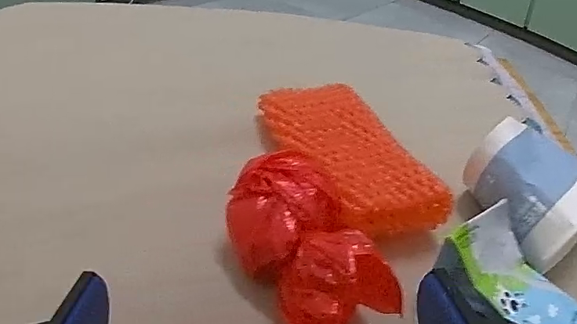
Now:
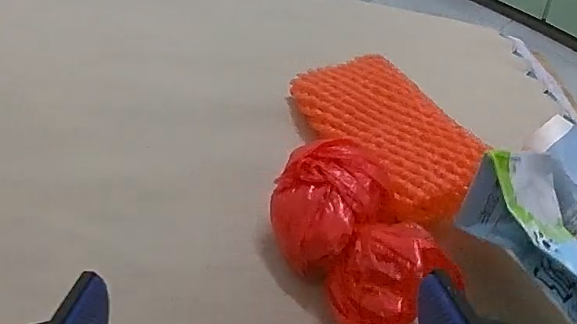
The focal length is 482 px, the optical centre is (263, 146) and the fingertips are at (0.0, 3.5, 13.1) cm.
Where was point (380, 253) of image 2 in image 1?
[319, 259]
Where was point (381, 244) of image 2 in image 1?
[319, 251]
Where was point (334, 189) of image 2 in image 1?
[280, 198]
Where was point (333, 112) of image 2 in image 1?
[296, 127]
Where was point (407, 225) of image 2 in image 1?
[347, 233]
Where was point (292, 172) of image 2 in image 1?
[243, 183]
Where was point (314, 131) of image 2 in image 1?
[276, 147]
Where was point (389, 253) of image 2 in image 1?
[326, 260]
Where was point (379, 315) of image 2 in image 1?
[317, 318]
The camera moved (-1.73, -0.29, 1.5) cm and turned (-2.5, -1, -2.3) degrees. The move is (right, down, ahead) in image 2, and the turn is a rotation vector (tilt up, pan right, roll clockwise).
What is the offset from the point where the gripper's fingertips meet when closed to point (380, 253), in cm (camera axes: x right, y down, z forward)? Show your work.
Match in image 1: (319, 259)
Lens distortion: too large to triangulate
Depth: about 16.1 cm
Right of the camera: about 4.1 cm
Down from the camera: about 3.7 cm
Offset = (right, down, depth) - fingertips = (4.1, 3.7, 16.1) - (0.0, 3.5, 13.1) = (4.1, 0.2, 3.0) cm
Is that point where the fingertips would close? no
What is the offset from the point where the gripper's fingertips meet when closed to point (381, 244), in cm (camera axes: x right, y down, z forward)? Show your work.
Match in image 1: (319, 251)
Lens distortion: small
Without the rotation = (319, 251) rotated by (2.5, 1, 2.3) degrees = (323, 232)
Disparity in x = 323 - 381 = -58 px
Pixels from centre = 323 - 263 = 60 px
Depth = (focal length * move right - pixels from centre * move ahead) / disparity = (482 * (-1.73) - 60 * 1.5) / (-58) = (-833.86 - 90) / (-58) = -923.86 / (-58) = 15.9 cm
Right of the camera: about 4.0 cm
Down from the camera: about 3.4 cm
Offset = (right, down, depth) - fingertips = (4.0, 3.4, 15.9) - (0.0, 3.5, 13.1) = (4.0, -0.1, 2.8) cm
Is that point where the fingertips would close? no
